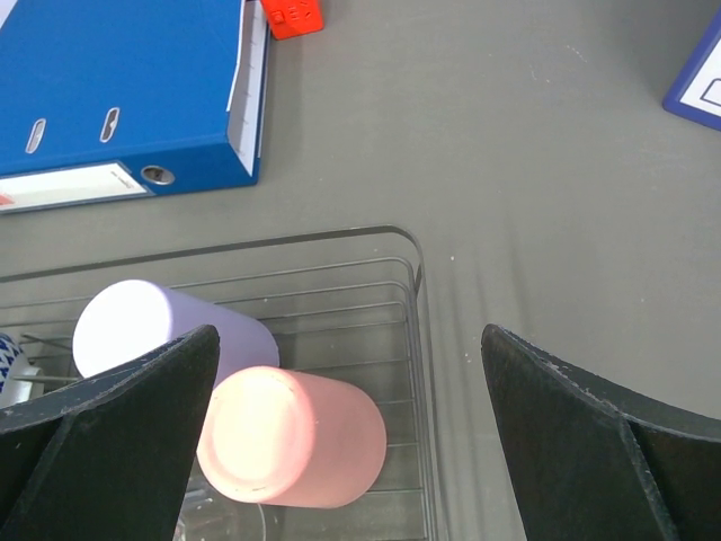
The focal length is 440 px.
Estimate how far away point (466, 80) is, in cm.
45.0
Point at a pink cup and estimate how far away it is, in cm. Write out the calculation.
Pixel: (291, 438)
Edge pixels: (281, 504), (305, 374)
Apparent size = √((305 - 281)² + (504 - 374)²) = 132 px
Physical size ≈ 6.0 cm
Distance from the camera = focal length × physical size / apparent size = 440 × 6.0 / 132 = 20.0 cm
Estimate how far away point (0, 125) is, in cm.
43.6
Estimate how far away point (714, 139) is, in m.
0.38
